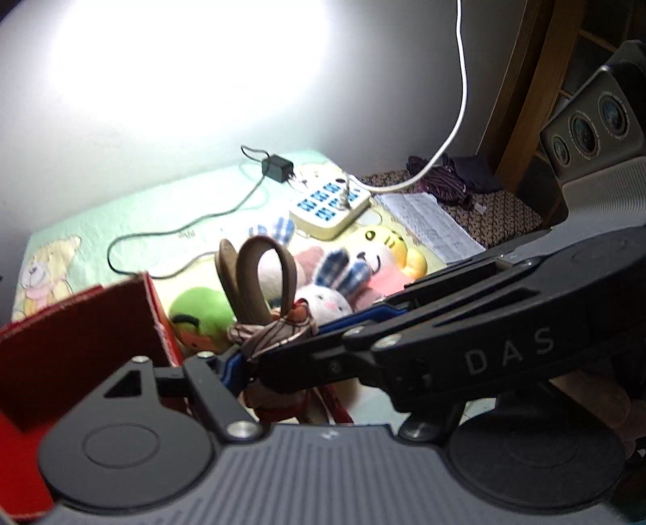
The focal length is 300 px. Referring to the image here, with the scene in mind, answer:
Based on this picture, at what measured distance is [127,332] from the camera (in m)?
0.287

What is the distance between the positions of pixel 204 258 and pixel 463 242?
26.40 inches

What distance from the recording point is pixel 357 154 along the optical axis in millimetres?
899

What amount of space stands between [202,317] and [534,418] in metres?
0.312

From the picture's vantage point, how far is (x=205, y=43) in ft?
1.426

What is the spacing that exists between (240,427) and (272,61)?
711mm

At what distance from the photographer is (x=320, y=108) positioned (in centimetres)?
71.3

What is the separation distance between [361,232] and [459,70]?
91.5 centimetres

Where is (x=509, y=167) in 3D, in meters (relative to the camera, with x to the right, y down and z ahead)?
(0.896, -0.516, 1.275)

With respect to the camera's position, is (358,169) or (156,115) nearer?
(156,115)

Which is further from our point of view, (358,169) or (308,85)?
(358,169)

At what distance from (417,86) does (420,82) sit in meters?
0.016

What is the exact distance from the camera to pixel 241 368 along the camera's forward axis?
109 mm

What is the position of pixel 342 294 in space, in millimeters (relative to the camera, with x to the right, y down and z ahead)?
(10, 29, 335)

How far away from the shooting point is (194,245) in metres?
0.478

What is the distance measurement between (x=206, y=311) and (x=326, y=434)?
11.08 inches

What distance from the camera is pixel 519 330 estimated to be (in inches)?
2.12

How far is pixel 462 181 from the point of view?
3.300 feet

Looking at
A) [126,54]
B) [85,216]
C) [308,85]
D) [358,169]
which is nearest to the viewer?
[126,54]

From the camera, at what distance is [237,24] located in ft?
1.440

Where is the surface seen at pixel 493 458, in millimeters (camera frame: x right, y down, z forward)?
(34, 40, 47)

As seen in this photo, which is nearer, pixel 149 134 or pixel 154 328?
pixel 154 328

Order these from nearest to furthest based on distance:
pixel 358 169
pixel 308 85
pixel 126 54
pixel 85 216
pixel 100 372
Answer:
1. pixel 100 372
2. pixel 126 54
3. pixel 85 216
4. pixel 308 85
5. pixel 358 169
